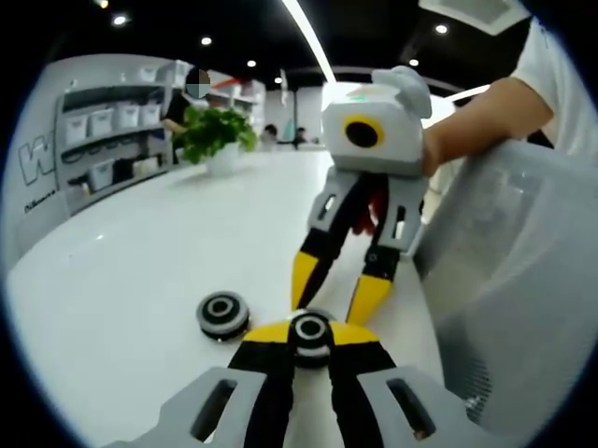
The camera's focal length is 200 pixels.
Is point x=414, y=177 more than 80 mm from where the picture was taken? yes
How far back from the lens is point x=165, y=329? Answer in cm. 12
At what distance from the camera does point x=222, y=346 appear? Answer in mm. 119
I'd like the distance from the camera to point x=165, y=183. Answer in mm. 690
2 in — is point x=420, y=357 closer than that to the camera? no
